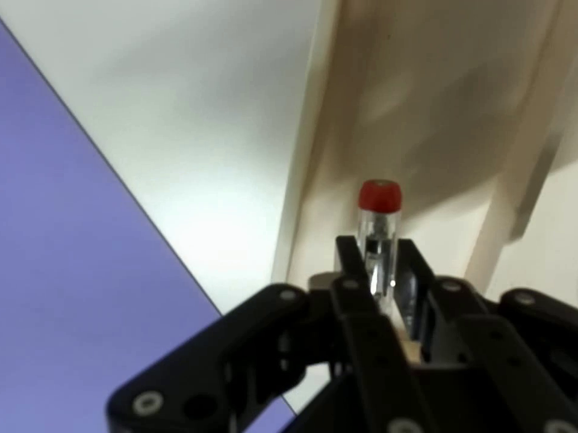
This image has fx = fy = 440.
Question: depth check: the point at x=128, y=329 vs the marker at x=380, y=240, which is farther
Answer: point at x=128, y=329

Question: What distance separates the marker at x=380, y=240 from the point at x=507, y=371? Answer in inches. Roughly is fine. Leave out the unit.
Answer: 3

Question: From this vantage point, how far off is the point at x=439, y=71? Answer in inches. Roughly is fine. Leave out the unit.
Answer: 7

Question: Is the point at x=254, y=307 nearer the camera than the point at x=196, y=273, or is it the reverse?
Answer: point at x=254, y=307

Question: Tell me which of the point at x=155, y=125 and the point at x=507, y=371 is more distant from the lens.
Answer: point at x=155, y=125

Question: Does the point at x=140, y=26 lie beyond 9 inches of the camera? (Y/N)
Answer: N

